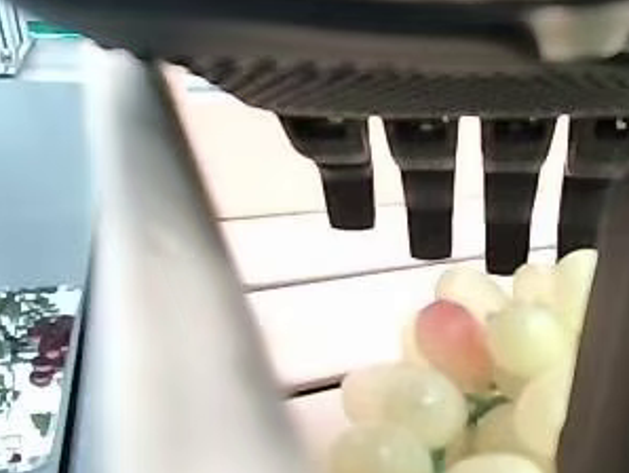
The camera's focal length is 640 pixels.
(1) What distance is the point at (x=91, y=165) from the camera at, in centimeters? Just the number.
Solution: 36.9
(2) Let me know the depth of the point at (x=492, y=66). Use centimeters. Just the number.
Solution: 6.0
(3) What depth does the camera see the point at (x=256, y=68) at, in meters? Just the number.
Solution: 0.073
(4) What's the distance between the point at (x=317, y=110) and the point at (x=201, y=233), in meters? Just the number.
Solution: 0.023
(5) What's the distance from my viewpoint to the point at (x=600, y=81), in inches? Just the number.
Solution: 2.4
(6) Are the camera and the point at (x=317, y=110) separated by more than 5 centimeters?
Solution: yes
